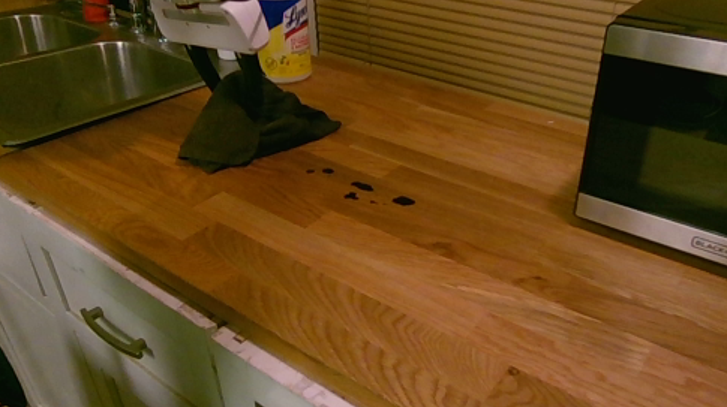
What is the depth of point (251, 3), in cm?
76.4
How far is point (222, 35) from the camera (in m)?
0.794
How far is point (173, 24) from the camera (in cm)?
84.8
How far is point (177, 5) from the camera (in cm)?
79.4
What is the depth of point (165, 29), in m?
0.866
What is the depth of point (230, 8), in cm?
74.4
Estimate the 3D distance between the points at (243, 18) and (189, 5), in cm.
8.6
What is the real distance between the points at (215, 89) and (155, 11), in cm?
13.6
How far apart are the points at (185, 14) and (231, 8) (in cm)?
11.3
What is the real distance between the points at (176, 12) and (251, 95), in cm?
15.0
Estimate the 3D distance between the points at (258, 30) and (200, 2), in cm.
8.0
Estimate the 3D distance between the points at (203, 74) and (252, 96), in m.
0.102
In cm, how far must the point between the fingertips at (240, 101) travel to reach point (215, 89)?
4.6
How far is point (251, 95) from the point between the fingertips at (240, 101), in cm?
5.6
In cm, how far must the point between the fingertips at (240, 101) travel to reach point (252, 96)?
5.6
